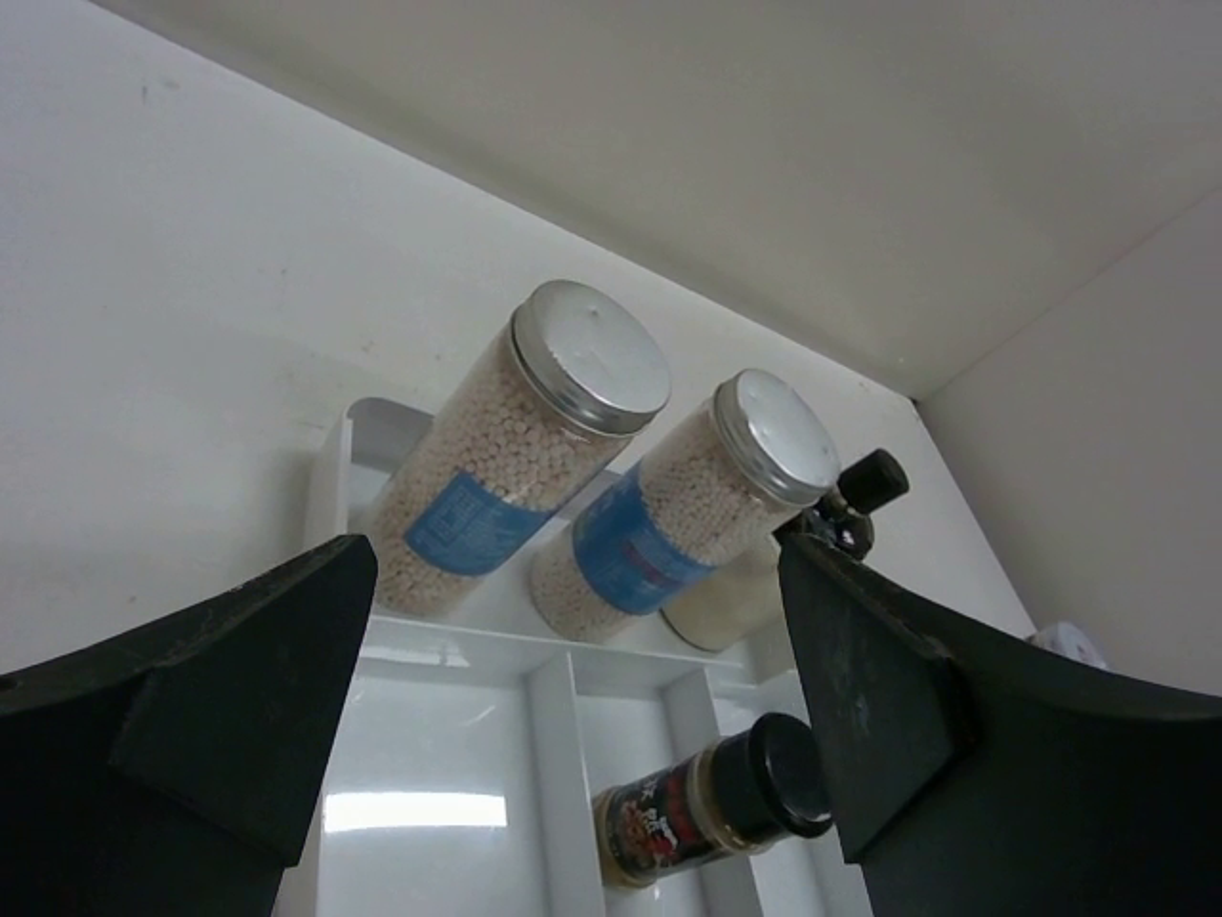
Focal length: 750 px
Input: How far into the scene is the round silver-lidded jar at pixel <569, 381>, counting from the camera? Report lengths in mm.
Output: 226 mm
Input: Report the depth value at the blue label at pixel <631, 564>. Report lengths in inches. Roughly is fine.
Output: 13 in
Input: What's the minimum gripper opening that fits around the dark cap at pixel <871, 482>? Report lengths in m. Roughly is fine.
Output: 0.03 m
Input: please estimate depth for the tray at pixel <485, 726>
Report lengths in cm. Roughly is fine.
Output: 31 cm
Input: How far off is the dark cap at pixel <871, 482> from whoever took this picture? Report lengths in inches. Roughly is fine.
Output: 14 in
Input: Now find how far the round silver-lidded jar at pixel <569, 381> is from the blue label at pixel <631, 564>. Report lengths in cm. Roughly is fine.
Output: 12 cm
